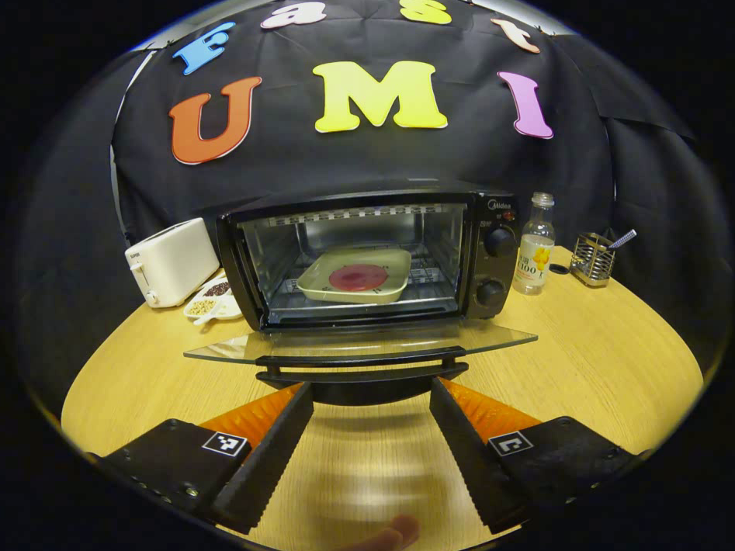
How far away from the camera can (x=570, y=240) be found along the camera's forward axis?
61.5 cm

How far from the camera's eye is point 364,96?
459 mm

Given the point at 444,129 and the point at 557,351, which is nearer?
the point at 557,351

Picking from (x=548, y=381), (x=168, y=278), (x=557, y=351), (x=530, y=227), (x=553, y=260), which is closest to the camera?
(x=548, y=381)

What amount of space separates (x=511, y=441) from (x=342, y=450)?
0.16m

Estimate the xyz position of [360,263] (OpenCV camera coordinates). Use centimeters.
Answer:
(-1.0, -2.0, 36.4)

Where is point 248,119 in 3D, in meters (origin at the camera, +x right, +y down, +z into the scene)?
(-0.309, -0.456, 0.464)

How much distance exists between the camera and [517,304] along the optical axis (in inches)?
13.06

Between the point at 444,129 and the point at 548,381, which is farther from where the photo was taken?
the point at 444,129

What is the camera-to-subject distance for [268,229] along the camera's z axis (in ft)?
1.01

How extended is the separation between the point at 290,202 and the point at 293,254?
209 mm

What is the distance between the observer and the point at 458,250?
0.26 metres

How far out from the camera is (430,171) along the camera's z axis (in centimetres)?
54.2

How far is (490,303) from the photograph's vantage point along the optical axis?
0.859ft

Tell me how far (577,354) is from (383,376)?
269mm

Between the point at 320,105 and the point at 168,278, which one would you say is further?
the point at 320,105

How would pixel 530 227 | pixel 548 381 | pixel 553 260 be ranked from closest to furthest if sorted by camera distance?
pixel 548 381 → pixel 530 227 → pixel 553 260

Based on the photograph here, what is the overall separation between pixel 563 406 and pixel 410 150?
61.8cm

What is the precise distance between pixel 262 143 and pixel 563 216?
88.9 cm

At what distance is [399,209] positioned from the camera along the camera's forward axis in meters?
0.22

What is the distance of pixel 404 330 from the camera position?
0.30 m

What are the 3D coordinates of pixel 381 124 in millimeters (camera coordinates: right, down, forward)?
(30, -411, 493)

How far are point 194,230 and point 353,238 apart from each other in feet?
1.20
